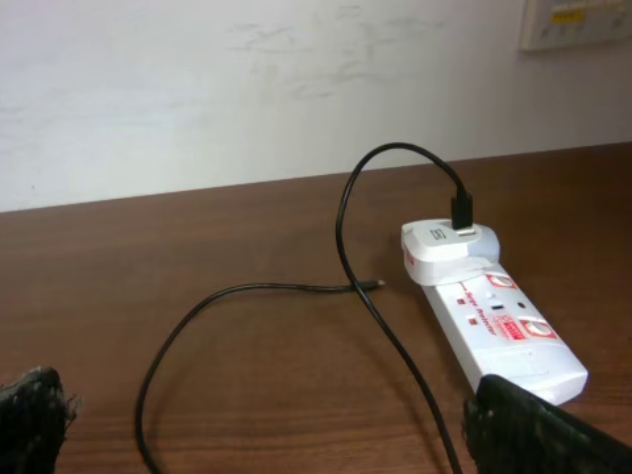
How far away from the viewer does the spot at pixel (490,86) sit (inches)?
23.5in.
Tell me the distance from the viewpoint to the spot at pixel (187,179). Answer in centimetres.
61.0cm.
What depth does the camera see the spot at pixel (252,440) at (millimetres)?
270mm.
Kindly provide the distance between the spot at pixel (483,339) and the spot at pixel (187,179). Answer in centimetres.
45.7cm.
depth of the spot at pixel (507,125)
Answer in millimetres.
629mm.
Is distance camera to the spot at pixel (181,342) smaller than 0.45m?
Yes.
